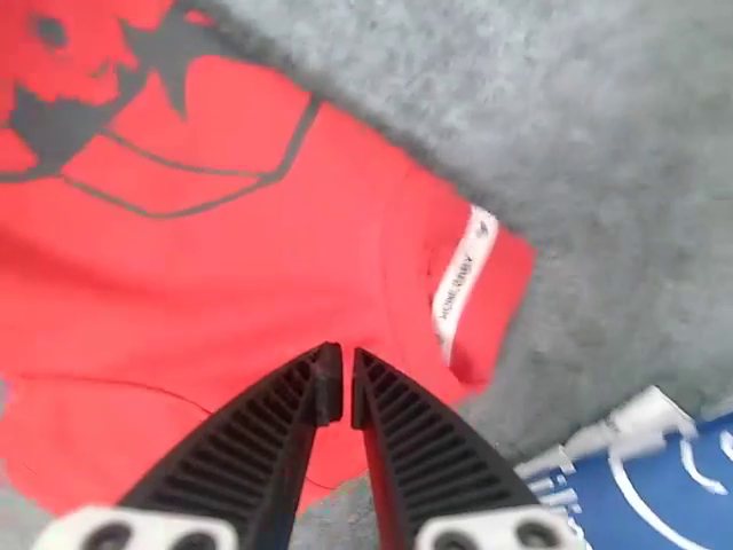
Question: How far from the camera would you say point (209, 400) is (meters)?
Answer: Somewhere near 0.199 meters.

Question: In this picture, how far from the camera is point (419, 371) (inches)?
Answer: I'd estimate 7.4 inches.

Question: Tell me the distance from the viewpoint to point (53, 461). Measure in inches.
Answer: 8.1 inches from the camera.

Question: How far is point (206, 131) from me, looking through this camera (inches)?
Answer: Roughly 6.9 inches from the viewpoint.

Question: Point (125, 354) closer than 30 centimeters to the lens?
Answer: Yep

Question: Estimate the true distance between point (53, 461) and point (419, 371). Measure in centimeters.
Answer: About 15.1 centimeters.

